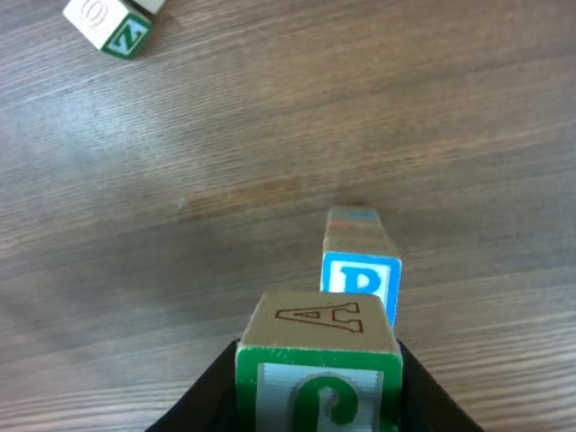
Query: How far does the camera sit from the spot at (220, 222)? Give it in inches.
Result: approximately 11.0in
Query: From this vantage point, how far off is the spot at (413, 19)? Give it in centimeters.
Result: approximately 23.6cm
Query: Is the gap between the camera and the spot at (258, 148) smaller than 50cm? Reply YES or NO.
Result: YES
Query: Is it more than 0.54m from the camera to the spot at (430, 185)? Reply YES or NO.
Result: NO
